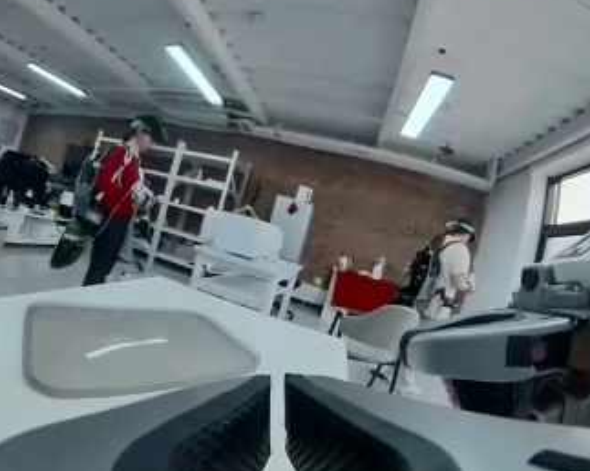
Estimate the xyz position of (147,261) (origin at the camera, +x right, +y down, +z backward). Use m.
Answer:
(-2.313, 0.416, -3.988)

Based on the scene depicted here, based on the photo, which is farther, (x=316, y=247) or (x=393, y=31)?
(x=316, y=247)

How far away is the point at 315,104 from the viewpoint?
3714 mm

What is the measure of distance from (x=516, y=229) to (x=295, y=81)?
3.39 meters

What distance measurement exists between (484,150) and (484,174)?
2.055 feet

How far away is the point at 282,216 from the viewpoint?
12.797 ft

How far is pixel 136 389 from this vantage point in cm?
28.6

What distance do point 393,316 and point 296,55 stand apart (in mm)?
2768

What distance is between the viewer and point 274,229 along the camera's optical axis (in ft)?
6.24

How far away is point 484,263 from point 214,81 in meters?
4.76

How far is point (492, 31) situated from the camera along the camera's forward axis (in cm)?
159.7

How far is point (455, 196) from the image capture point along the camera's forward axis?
406.2 cm

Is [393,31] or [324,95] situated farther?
[324,95]

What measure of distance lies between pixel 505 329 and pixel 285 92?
400.6 cm

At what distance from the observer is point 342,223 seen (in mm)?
4356

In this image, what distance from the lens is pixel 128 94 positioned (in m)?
4.40

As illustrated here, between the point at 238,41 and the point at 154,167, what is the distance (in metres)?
2.91

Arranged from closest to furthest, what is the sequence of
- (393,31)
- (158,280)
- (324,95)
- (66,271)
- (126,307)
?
1. (126,307)
2. (158,280)
3. (393,31)
4. (66,271)
5. (324,95)

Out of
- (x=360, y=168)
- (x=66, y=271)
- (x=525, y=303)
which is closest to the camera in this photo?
(x=525, y=303)

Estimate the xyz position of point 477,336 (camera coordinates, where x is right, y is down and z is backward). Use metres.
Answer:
(0.105, 0.058, -0.138)

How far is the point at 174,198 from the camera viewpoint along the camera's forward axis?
177.68 inches

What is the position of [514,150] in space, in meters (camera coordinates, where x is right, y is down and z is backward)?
(2.959, -1.143, -3.117)

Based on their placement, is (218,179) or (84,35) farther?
(218,179)
